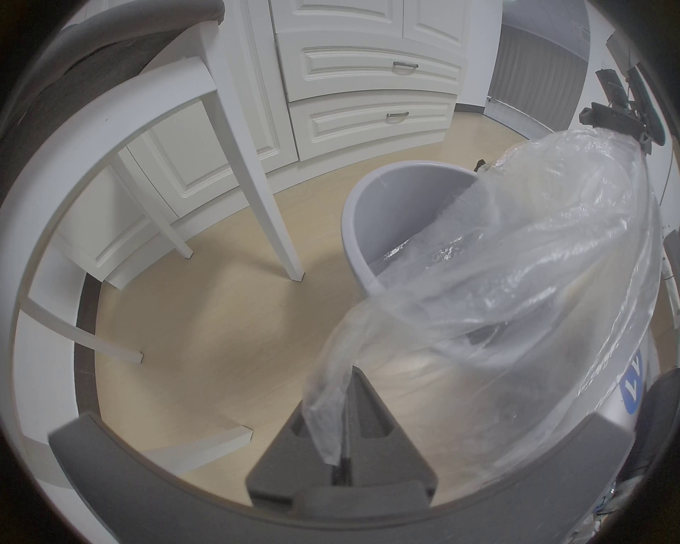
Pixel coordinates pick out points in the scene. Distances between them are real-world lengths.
### What is the direct line distance between the spot at 199,337 and the spot at 317,339?
Roughly 27 cm in a straight line.

### What is the direct line distance between the spot at 170,250 and the spot at 290,326?
Roughly 51 cm in a straight line.

### What is the direct line distance between the spot at 312,104 and the spot at 228,235?
Roughly 44 cm in a straight line.

### From where this photo was taken, how far away is the spot at 199,337?
Somewhere near 34 cm.

